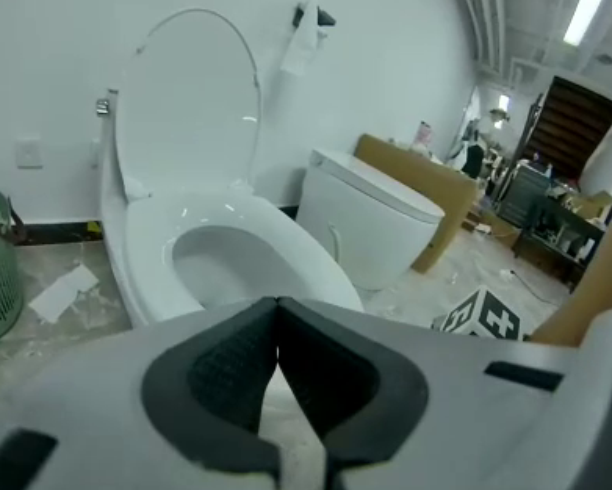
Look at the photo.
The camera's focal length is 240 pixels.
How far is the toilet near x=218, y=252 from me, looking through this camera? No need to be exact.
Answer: It's 57 cm away.
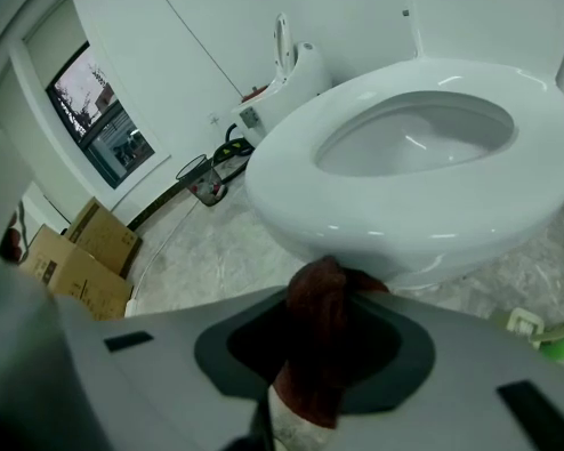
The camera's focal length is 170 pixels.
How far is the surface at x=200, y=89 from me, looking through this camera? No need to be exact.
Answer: It's 120 cm away.
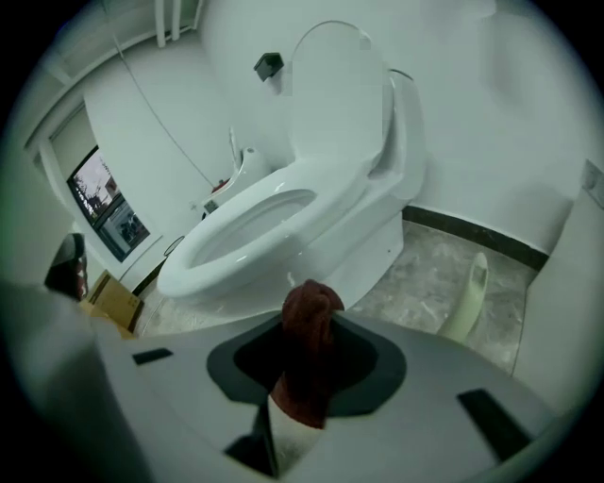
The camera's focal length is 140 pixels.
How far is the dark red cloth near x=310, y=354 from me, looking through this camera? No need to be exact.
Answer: It's 8 cm away.
